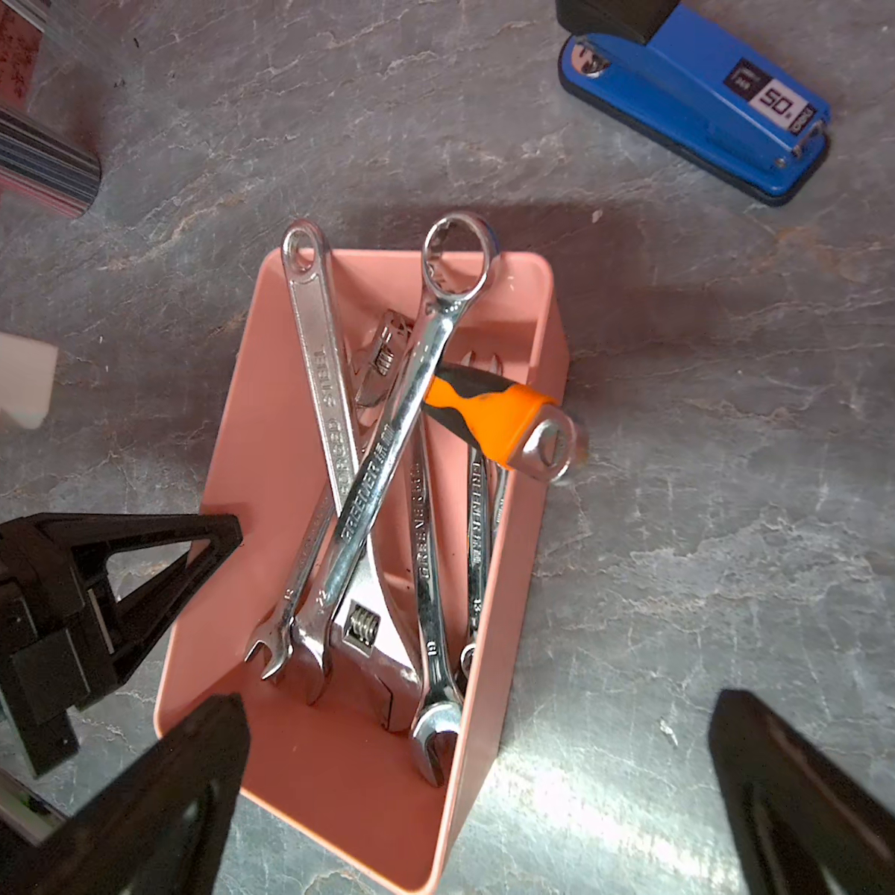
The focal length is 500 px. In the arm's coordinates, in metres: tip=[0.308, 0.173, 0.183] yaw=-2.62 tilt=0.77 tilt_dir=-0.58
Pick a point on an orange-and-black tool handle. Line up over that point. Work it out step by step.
Orange-and-black tool handle: at (493, 410)
Where the gripper would land: (610, 619)
Offset right in the picture ≈ -0.023 m
Offset up in the picture ≈ 0.077 m
Picture right, in the arm's axes = (cos(yaw), sin(yaw)) = (cos(-2.62), sin(-2.62)) = (-0.867, -0.498)
Picture up, in the arm's axes = (-sin(yaw), cos(yaw)) = (0.498, -0.867)
Move = offset right × picture right + offset up × picture up = -0.023 × (-0.867, -0.498) + 0.077 × (0.498, -0.867) = (0.058, -0.055) m
New position = tip + move = (0.308, 0.173) + (0.058, -0.055) = (0.366, 0.118) m
Length of the move = √(0.058² + (-0.055)²) = 0.080 m
Lined up already (within 0.02 m)? 0.080 ≥ 0.02, so no
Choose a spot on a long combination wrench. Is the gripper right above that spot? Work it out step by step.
Long combination wrench: at (382, 465)
Where the gripper would land: (610, 619)
Offset right in the picture ≈ -0.094 m
Offset up in the picture ≈ 0.068 m
Picture right, in the arm's axes = (cos(yaw), sin(yaw)) = (cos(-2.62), sin(-2.62)) = (-0.867, -0.498)
Picture up, in the arm's axes = (-sin(yaw), cos(yaw)) = (0.498, -0.867)
Move = offset right × picture right + offset up × picture up = -0.094 × (-0.867, -0.498) + 0.068 × (0.498, -0.867) = (0.115, -0.012) m
New position = tip + move = (0.308, 0.173) + (0.115, -0.012) = (0.423, 0.161) m
Length of the move = √(0.115² + (-0.012)²) = 0.116 m
Lined up (within 0.02 m)? 0.116 ≥ 0.02, so no
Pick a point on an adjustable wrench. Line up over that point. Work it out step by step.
Adjustable wrench: at (324, 388)
Where the gripper would land: (610, 619)
Offset right in the picture ≈ -0.123 m
Offset up in the picture ≈ 0.104 m
Picture right, in the arm's axes = (cos(yaw), sin(yaw)) = (cos(-2.62), sin(-2.62)) = (-0.867, -0.498)
Picture up, in the arm's axes = (-sin(yaw), cos(yaw)) = (0.498, -0.867)
Move = offset right × picture right + offset up × picture up = -0.123 × (-0.867, -0.498) + 0.104 × (0.498, -0.867) = (0.158, -0.029) m
New position = tip + move = (0.308, 0.173) + (0.158, -0.029) = (0.466, 0.144) m
Length of the move = √(0.158² + (-0.029)²) = 0.161 m
Lined up already (within 0.02 m)? 0.161 ≥ 0.02, so no
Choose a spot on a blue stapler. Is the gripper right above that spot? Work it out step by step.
Blue stapler: at (702, 100)
Where the gripper would land: (610, 619)
Offset right in the picture ≈ 0.059 m
Offset up in the picture ≈ 0.223 m
Picture right, in the arm's axes = (cos(yaw), sin(yaw)) = (cos(-2.62), sin(-2.62)) = (-0.867, -0.498)
Picture up, in the arm's axes = (-sin(yaw), cos(yaw)) = (0.498, -0.867)
Move = offset right × picture right + offset up × picture up = 0.059 × (-0.867, -0.498) + 0.223 × (0.498, -0.867) = (0.060, -0.223) m
New position = tip + move = (0.308, 0.173) + (0.060, -0.223) = (0.368, -0.050) m
Length of the move = √(0.060² + (-0.223)²) = 0.231 m
Lined up (within 0.02 m)? 0.231 ≥ 0.02, so no
